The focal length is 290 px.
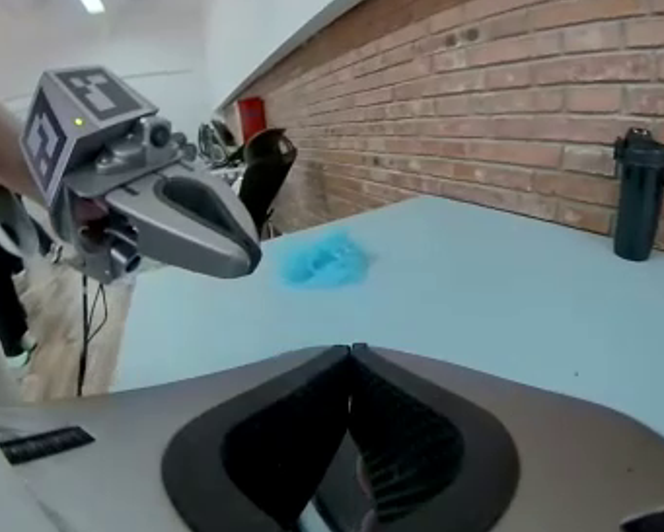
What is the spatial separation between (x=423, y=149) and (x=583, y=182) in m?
0.464

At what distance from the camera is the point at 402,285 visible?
443mm

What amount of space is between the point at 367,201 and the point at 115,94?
1.066 meters

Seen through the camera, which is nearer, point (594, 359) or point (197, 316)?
point (594, 359)

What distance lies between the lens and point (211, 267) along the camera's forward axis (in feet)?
0.560

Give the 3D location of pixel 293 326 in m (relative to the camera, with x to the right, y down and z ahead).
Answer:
(-0.051, 0.079, 0.392)

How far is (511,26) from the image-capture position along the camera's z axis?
1.406 ft

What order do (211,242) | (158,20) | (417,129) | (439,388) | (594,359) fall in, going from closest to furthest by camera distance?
(439,388) → (211,242) → (594,359) → (417,129) → (158,20)

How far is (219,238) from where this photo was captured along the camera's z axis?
175 millimetres

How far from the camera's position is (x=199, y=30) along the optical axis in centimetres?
322.6

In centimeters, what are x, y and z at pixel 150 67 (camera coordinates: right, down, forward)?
(-265.4, -266.0, 325.7)

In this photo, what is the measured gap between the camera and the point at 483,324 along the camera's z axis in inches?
13.33

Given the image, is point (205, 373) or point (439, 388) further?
point (205, 373)

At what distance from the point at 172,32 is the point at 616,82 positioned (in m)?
4.920

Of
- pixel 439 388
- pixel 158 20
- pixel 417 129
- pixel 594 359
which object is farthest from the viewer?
pixel 158 20

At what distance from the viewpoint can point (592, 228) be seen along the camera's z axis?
46.3cm

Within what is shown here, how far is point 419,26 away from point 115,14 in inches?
186.21

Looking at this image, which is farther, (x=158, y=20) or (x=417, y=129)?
(x=158, y=20)

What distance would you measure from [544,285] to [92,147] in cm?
51.9

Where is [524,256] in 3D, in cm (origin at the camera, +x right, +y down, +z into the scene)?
(32.9, -0.5, 45.3)

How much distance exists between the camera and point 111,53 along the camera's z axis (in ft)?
9.739

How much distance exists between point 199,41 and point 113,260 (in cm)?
478.1

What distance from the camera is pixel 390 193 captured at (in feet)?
3.351
